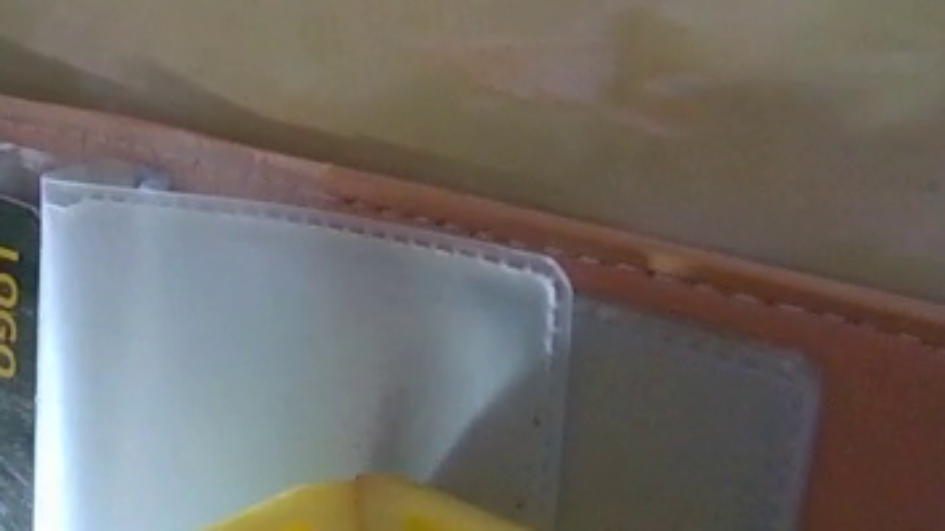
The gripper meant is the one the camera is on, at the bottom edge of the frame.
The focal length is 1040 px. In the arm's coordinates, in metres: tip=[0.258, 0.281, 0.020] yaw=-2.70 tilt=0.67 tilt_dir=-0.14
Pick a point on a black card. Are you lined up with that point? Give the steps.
Black card: at (11, 442)
Where the gripper would land if lowered straight down: (402, 494)
Error right in the picture ≈ -0.047 m
Error up in the picture ≈ -0.001 m
Picture right, in the arm's axes = (cos(yaw), sin(yaw)) = (cos(-2.70), sin(-2.70)) = (-0.904, -0.427)
Picture up, in the arm's axes = (-sin(yaw), cos(yaw)) = (0.427, -0.904)
Move = error right × picture right + error up × picture up = -0.047 × (-0.904, -0.427) + (-0.001) × (0.427, -0.904) = (0.042, 0.021) m
New position = tip + move = (0.258, 0.281) + (0.042, 0.021) = (0.300, 0.302) m
Distance to move = √(0.042² + 0.021²) = 0.047 m
Lined up (within 0.02 m)? 0.047 ≥ 0.02, so no
